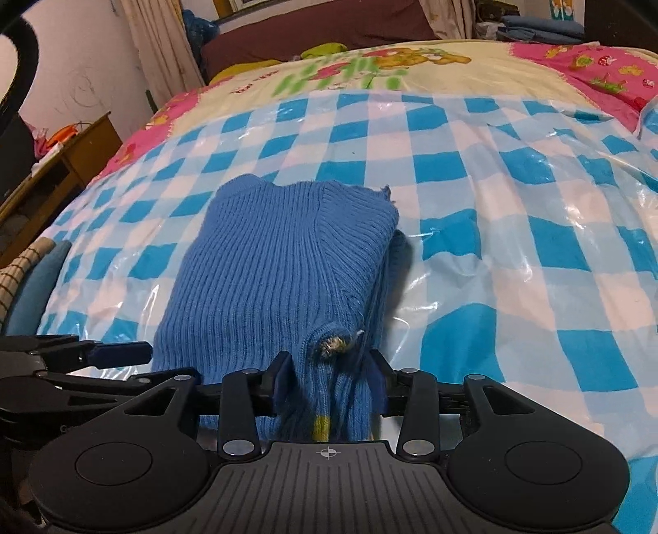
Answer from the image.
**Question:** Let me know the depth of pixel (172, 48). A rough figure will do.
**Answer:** Looks like 1.48 m.

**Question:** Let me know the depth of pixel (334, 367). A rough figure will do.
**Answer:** Looks like 0.16 m.

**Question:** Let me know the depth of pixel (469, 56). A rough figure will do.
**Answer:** Looks like 0.62 m.

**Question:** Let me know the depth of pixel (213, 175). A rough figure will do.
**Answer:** Looks like 0.43 m.

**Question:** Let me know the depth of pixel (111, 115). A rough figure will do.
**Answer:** Looks like 1.51 m.

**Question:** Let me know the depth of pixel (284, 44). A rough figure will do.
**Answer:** Looks like 1.55 m.

